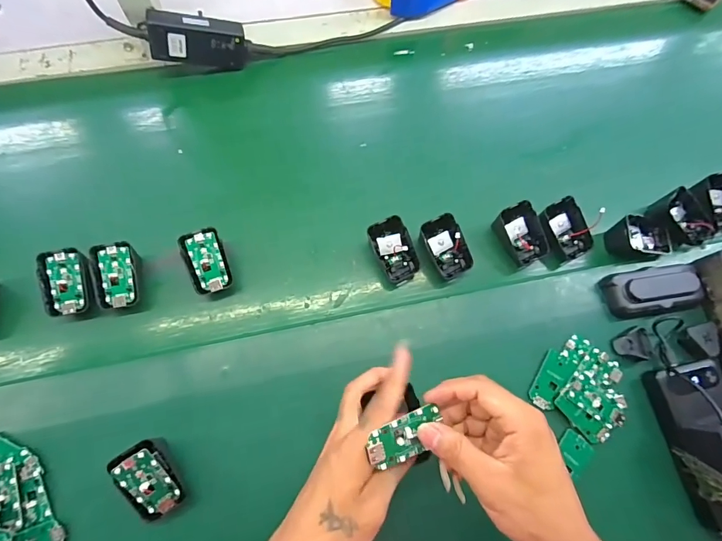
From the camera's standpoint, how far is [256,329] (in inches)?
17.21

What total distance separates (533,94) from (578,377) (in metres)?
0.382

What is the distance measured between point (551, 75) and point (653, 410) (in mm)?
459

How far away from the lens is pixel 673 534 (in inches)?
16.25

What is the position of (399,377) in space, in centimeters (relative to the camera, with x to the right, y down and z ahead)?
(2.9, 8.0, 29.6)

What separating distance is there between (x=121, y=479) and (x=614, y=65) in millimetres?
801

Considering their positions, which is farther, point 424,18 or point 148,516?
point 424,18

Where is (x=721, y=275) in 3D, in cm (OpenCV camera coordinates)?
(39.6, 0.5, 43.7)

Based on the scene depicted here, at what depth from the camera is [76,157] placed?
1.701ft

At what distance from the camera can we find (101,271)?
0.423 m

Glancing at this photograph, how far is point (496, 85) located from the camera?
0.568m

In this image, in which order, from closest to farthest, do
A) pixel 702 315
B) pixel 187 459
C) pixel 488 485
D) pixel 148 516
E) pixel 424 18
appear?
pixel 488 485, pixel 148 516, pixel 187 459, pixel 702 315, pixel 424 18

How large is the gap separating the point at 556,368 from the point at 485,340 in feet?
0.259

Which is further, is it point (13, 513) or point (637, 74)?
point (637, 74)

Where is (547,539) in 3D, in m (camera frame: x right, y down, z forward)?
(0.117, 0.169, 0.250)

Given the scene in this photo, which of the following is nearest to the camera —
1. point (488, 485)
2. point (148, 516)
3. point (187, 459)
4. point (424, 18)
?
point (488, 485)

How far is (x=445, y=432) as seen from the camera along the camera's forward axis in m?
0.288

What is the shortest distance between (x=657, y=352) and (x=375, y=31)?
22.10 inches

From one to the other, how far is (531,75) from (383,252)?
1.185 ft

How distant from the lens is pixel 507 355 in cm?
43.9

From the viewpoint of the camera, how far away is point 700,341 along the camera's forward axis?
17.11 inches

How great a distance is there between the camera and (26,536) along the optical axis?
14.03 inches

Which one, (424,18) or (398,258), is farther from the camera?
(424,18)
